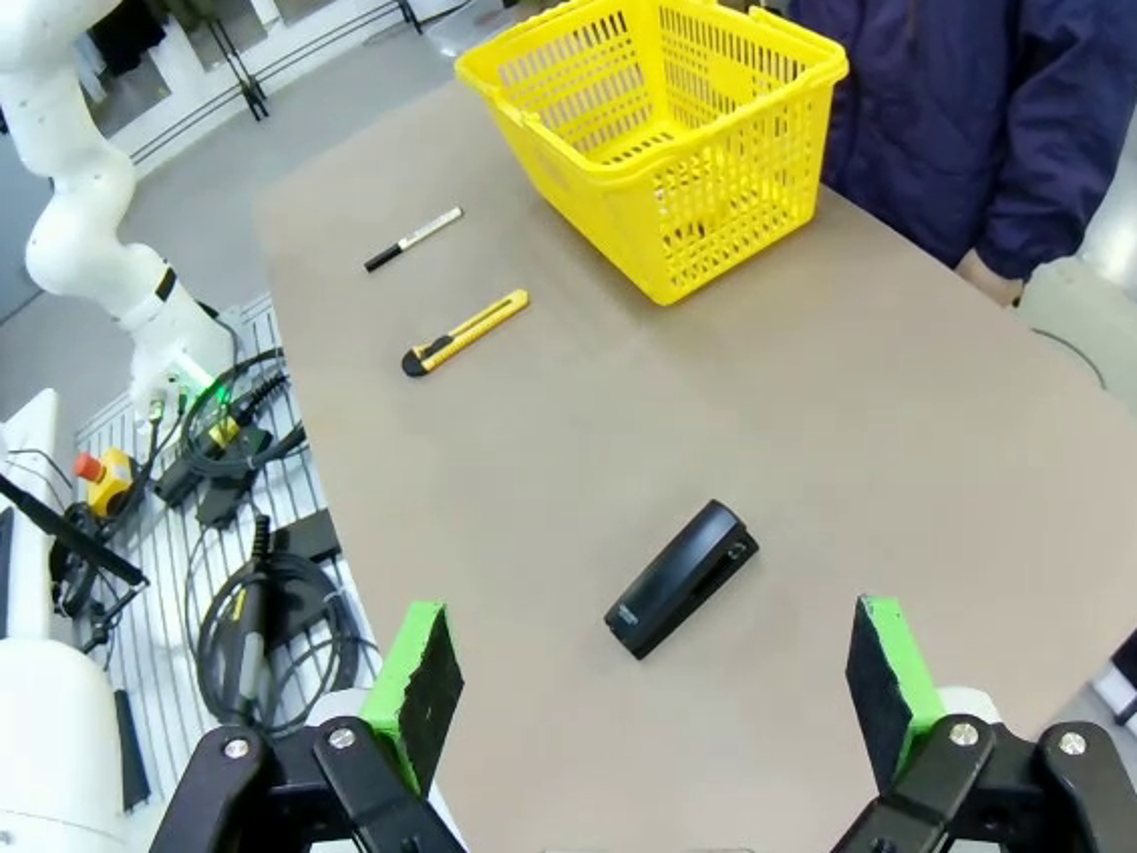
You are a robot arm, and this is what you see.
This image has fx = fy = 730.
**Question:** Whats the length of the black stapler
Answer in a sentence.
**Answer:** It comes to about 11.3 cm.

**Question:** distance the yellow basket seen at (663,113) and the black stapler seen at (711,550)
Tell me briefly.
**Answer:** Around 58.9 cm.

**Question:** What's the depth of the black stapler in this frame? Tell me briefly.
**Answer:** Approximately 47.2 cm.

